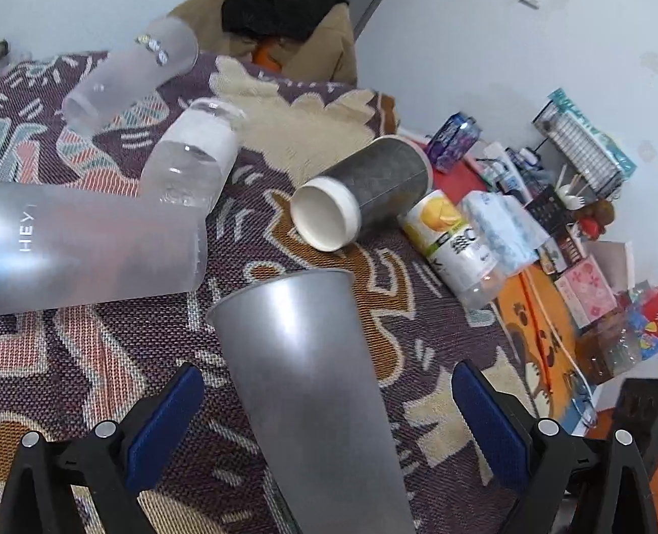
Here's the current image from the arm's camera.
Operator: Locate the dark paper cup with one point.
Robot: (367,191)
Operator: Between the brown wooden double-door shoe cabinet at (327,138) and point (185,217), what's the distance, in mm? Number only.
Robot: Can't see any brown wooden double-door shoe cabinet.
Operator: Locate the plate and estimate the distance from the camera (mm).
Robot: Not visible.
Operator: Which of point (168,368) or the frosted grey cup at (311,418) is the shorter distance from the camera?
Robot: frosted grey cup at (311,418)
